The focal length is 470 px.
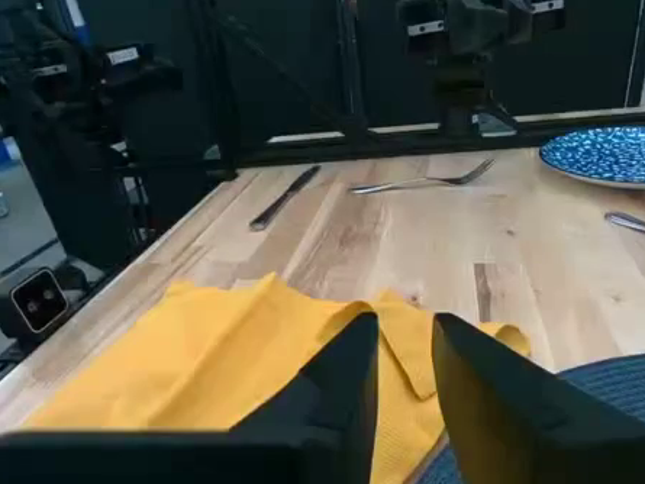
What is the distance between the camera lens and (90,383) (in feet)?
1.130

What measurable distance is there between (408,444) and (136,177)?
28.15 inches

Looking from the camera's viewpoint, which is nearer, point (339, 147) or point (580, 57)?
point (339, 147)

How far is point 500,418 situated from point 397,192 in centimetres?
53.1

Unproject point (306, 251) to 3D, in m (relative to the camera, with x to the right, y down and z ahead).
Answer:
(-0.015, 0.010, 0.479)

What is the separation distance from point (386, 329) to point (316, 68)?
1.352 m

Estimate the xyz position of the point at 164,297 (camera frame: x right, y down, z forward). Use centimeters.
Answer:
(-14.4, 5.1, 43.9)

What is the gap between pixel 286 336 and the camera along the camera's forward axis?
1.155ft

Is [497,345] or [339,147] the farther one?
[339,147]

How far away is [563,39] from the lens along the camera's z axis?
1334 mm

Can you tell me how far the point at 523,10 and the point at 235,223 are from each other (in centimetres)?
39.5

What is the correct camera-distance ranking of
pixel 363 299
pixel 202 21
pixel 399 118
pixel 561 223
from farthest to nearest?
1. pixel 399 118
2. pixel 202 21
3. pixel 561 223
4. pixel 363 299

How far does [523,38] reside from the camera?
1.583ft

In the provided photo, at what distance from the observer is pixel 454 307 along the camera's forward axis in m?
0.354

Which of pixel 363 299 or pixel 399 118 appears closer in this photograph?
pixel 363 299

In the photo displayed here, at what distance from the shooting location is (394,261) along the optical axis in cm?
43.2

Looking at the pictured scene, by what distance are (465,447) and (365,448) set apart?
2.1 centimetres

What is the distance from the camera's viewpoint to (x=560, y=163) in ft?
1.792

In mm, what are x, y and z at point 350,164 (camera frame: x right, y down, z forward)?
(44, -118, 714)

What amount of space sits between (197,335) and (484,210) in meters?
0.321

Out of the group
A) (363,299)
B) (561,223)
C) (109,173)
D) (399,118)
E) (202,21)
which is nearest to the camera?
(363,299)

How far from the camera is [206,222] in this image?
59.4 centimetres

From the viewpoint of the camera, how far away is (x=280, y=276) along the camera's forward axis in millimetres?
445
